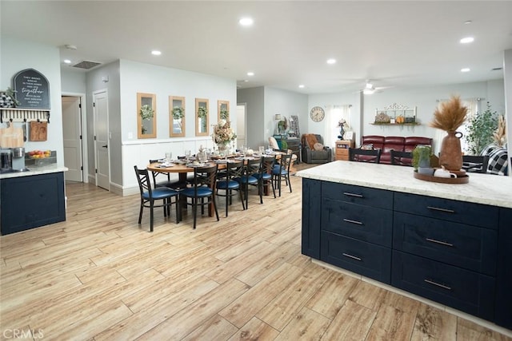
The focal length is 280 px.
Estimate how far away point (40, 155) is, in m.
4.363
